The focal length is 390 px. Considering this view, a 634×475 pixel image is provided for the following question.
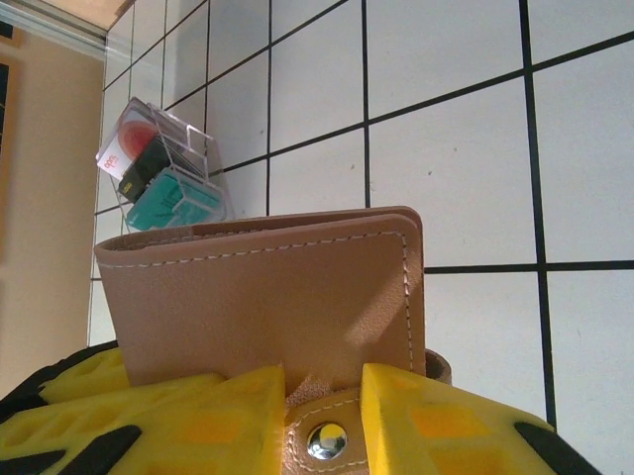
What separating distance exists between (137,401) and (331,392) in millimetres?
46

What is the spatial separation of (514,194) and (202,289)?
17.1 cm

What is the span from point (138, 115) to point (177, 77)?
0.136m

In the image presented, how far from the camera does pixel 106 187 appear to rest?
577mm

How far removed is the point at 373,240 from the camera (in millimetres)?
75

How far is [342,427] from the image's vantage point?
8.9 cm

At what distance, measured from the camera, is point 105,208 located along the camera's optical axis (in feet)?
1.871

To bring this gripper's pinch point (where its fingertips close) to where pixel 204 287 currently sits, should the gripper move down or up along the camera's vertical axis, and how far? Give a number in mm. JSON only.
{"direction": "up", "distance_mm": 25}

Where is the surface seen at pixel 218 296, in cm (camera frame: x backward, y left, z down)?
(-8.3, 2.1, 1.2)

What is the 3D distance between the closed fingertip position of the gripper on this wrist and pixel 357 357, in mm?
14

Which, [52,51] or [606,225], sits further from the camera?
[52,51]

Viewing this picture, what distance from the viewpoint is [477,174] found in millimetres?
210

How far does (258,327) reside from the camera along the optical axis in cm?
8.5

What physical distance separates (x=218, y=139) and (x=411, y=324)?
0.344m

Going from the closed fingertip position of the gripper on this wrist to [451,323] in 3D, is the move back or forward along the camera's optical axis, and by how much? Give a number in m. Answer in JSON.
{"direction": "forward", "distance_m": 0.120}

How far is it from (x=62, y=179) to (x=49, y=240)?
103 mm

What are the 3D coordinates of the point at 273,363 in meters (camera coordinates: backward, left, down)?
(-0.088, 0.010, 0.028)

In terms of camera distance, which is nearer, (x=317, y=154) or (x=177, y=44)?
(x=317, y=154)

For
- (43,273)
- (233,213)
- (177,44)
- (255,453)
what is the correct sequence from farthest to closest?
(43,273), (177,44), (233,213), (255,453)

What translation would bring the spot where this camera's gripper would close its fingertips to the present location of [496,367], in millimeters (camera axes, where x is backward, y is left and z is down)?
(-103, -89, 29)

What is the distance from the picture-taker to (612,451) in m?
0.163

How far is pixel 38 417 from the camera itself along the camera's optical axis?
0.320 feet

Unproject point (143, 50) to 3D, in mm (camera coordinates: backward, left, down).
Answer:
(-527, 236, -260)

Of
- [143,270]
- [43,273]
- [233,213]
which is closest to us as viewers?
[143,270]

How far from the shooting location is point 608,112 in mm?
173

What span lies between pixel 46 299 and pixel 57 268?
0.050 m
